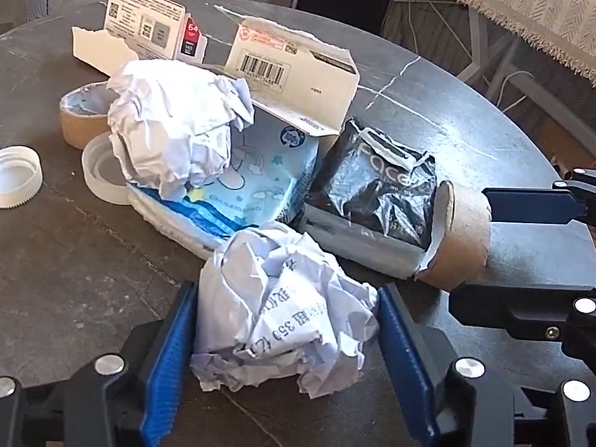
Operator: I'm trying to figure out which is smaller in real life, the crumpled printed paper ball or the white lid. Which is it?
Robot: white lid
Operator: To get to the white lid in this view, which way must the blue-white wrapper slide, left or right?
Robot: left
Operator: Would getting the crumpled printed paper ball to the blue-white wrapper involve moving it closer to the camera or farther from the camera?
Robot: farther
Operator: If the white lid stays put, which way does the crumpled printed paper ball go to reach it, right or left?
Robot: left
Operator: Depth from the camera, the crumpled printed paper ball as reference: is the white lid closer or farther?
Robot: farther
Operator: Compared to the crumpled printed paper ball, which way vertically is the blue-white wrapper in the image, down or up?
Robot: up
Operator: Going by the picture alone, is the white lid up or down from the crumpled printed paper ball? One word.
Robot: up
